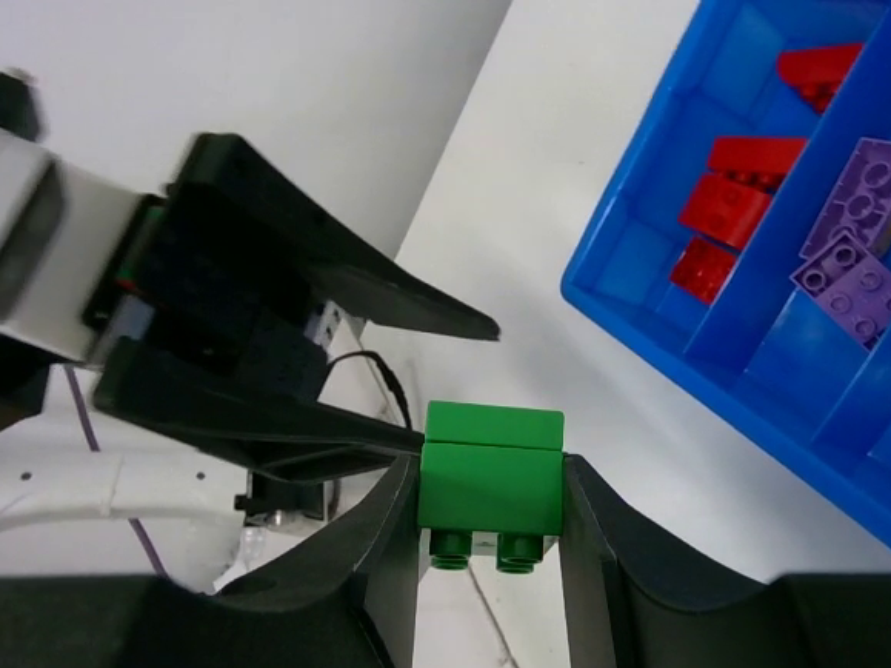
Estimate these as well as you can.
Looking at this photo, what's the depth of the green brick at <453, 422>? Answer in millimetres.
The camera is 136 millimeters from the green brick at <453, 422>.

Looking at this photo, what's the depth of the bright blue plastic tray? Answer in millimetres.
The camera is 283 millimeters from the bright blue plastic tray.

Using depth, how far is the green brick at <453, 422> from the bright blue plastic tray at <880, 427>? Answer in millimetres.
They're about 240 millimeters apart.

The green brick at <453, 422> — real length? Answer in millimetres.
About 30 millimeters, I think.

